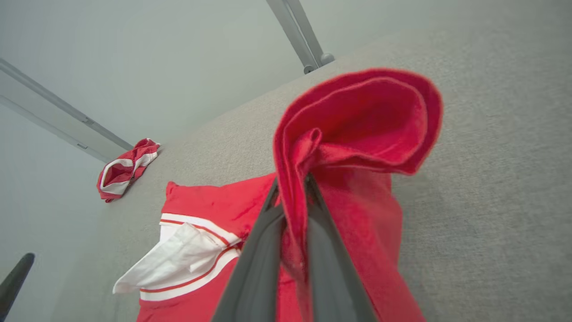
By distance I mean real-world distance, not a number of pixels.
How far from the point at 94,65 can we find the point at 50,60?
160 mm

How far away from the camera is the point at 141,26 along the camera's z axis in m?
0.59

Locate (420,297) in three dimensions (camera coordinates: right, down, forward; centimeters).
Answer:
(9.2, 9.4, 14.7)

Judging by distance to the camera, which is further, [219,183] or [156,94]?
[156,94]

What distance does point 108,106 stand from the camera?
2.762 ft

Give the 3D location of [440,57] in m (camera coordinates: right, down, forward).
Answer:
(0.180, -0.119, 0.249)

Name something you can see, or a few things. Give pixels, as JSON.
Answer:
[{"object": "pinched red cloth", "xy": [353, 120]}]

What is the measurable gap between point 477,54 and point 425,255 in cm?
22.1

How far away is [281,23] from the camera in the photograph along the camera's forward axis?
1.888 feet

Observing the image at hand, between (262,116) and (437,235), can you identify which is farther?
(262,116)

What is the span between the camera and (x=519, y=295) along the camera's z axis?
0.402ft

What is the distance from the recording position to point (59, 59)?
2.254 feet

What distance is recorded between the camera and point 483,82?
0.20m

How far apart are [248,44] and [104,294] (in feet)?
2.10

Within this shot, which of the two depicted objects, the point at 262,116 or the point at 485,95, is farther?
the point at 262,116

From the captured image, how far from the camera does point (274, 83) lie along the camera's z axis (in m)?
0.71

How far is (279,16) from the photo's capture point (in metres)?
0.56
